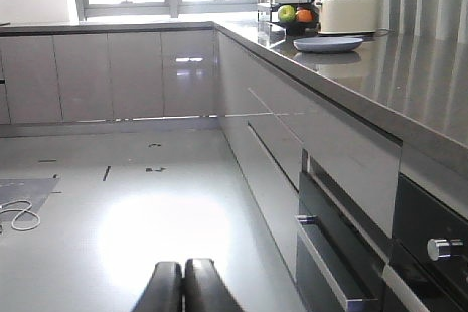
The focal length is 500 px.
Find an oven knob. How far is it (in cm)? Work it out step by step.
Position in the image: (440, 249)
Edge pixels: (427, 250), (461, 250)
Span in the image = 461 - 427 = 34 px
Real span ≈ 4.7 cm
Depth = focal length × real span / span in the image = 500 × 4.7 / 34 = 69.1 cm
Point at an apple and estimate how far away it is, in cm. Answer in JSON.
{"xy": [286, 12], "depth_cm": 220.9}
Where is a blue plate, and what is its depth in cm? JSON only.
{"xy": [344, 43], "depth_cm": 158.5}
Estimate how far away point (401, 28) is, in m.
2.043
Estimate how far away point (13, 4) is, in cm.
422.1
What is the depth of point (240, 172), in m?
2.968
